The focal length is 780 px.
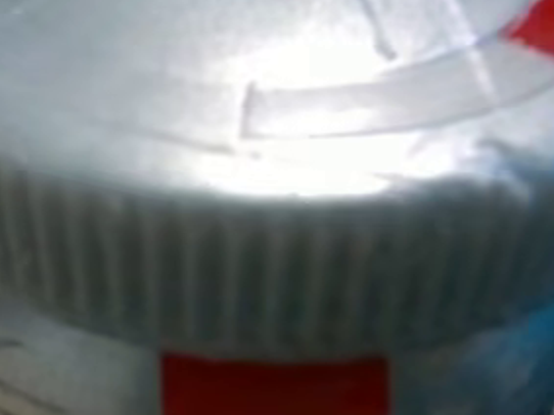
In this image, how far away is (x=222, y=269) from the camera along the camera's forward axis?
0.048 m

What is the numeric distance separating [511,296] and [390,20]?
0.87 inches

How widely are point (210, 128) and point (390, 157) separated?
11mm

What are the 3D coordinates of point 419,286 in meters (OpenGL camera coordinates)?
(0.009, -0.005, -0.051)

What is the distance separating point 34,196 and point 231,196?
0.52 inches

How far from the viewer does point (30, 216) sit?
4.9cm

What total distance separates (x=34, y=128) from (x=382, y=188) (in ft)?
0.073

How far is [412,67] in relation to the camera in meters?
0.056

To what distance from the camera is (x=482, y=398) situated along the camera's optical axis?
0.206ft

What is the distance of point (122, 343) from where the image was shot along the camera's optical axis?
0.054 meters

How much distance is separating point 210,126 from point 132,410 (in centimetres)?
2.2

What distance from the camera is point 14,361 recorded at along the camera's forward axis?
0.191ft

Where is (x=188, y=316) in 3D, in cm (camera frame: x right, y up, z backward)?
(-0.6, -0.7, -5.1)

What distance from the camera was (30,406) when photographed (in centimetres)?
5.9

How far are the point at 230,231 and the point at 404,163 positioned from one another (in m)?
0.011

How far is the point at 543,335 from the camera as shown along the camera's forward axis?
63 millimetres

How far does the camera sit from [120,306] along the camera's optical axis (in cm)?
5.2

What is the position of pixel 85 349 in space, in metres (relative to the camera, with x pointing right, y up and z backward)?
(-0.014, -0.010, -0.056)
